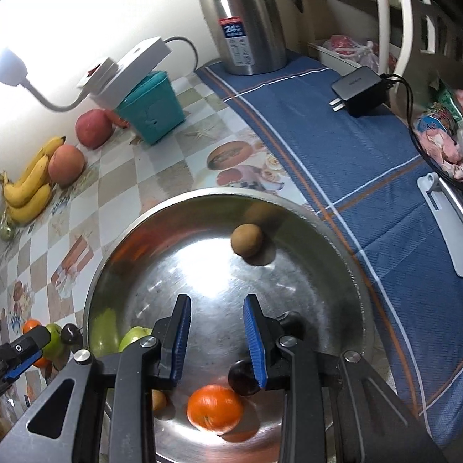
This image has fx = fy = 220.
Operator: which is nearer, the dark cherry at (242, 377) or the small brown fruit at (246, 240)
Robot: dark cherry
Operator: Is the small brown fruit at (246, 240) small enough across to fit a 4.7 cm opening?
Robot: Yep.
Operator: Judging from the image, how far is the small brown fruit at (246, 240) from the dark cherry at (242, 377)? In centimetres, please. Digits only.
Robot: 10.1
Operator: Looking at this photo, what's the depth of the steel bowl at (311, 267)? In centimetres, please. Digits only.
Robot: 15.4
